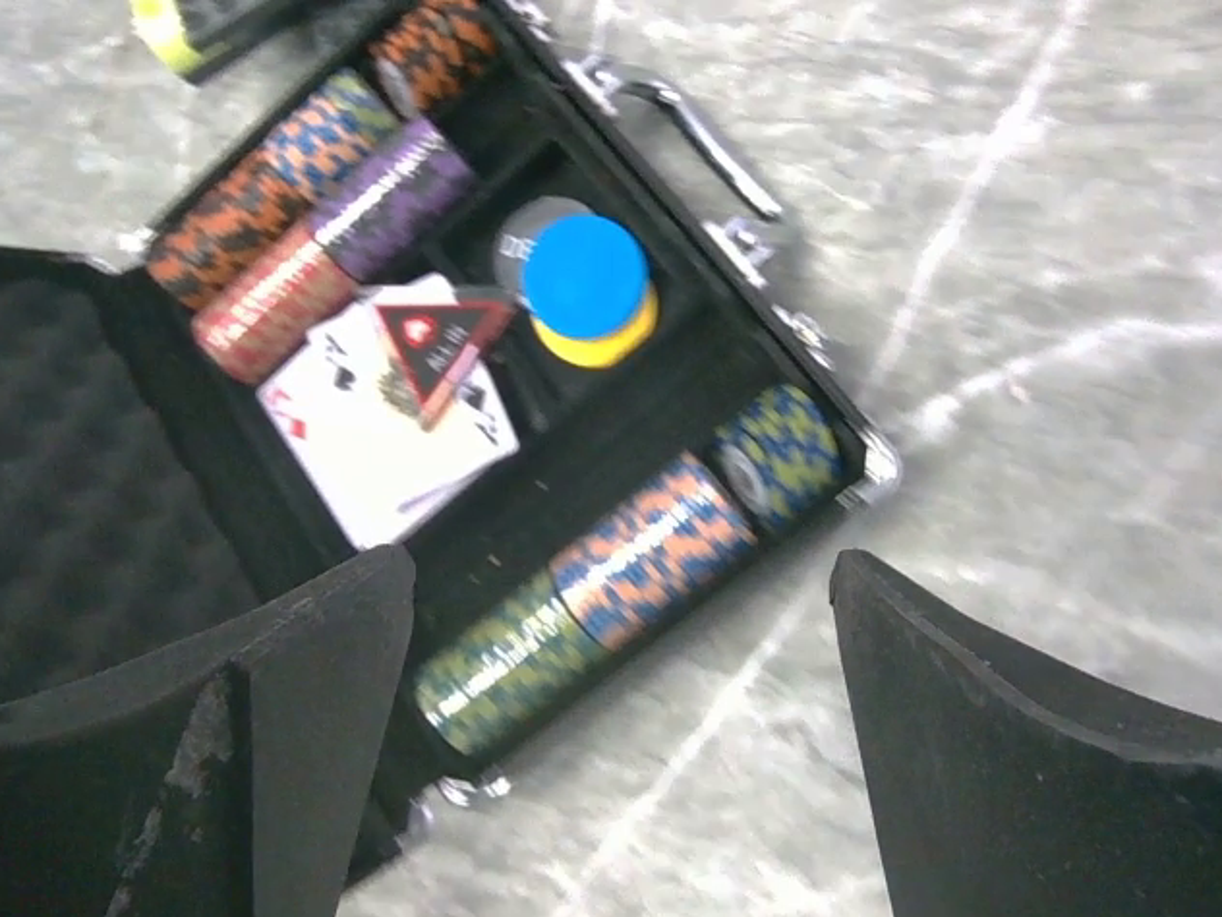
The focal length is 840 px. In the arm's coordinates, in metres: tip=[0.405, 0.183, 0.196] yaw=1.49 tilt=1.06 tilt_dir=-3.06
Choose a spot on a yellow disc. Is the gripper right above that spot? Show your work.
Yellow disc: at (590, 353)
Where the gripper would land: (759, 583)
Offset right in the image ≈ -0.068 m
Offset up in the image ≈ 0.094 m
Image right, in the arm's axes = (cos(yaw), sin(yaw)) = (cos(1.49), sin(1.49)) = (0.081, 0.997)
Image up, in the arm's axes = (-sin(yaw), cos(yaw)) = (-0.997, 0.081)
Move = offset right × image right + offset up × image up = -0.068 × (0.081, 0.997) + 0.094 × (-0.997, 0.081) = (-0.099, -0.060) m
New position = tip + move = (0.405, 0.183) + (-0.099, -0.060) = (0.306, 0.123) m
Distance to move = √((-0.099)² + (-0.060)²) = 0.116 m
Lined up (within 0.02 m)? 0.116 ≥ 0.02, so no
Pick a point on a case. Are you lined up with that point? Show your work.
Case: at (608, 424)
Where the gripper would land: (759, 583)
Offset right in the image ≈ -0.062 m
Offset up in the image ≈ 0.064 m
Image right, in the arm's axes = (cos(yaw), sin(yaw)) = (cos(1.49), sin(1.49)) = (0.081, 0.997)
Image up, in the arm's axes = (-sin(yaw), cos(yaw)) = (-0.997, 0.081)
Move = offset right × image right + offset up × image up = -0.062 × (0.081, 0.997) + 0.064 × (-0.997, 0.081) = (-0.069, -0.057) m
New position = tip + move = (0.405, 0.183) + (-0.069, -0.057) = (0.336, 0.126) m
Distance to move = √((-0.069)² + (-0.057)²) = 0.089 m
Lined up (within 0.02 m)? 0.089 ≥ 0.02, so no
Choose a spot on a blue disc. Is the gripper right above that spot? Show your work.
Blue disc: at (584, 279)
Where the gripper would land: (759, 583)
Offset right in the image ≈ -0.067 m
Offset up in the image ≈ 0.121 m
Image right, in the arm's axes = (cos(yaw), sin(yaw)) = (cos(1.49), sin(1.49)) = (0.081, 0.997)
Image up, in the arm's axes = (-sin(yaw), cos(yaw)) = (-0.997, 0.081)
Move = offset right × image right + offset up × image up = -0.067 × (0.081, 0.997) + 0.121 × (-0.997, 0.081) = (-0.126, -0.057) m
New position = tip + move = (0.405, 0.183) + (-0.126, -0.057) = (0.279, 0.126) m
Distance to move = √((-0.126)² + (-0.057)²) = 0.138 m
Lined up (within 0.02 m)? 0.138 ≥ 0.02, so no
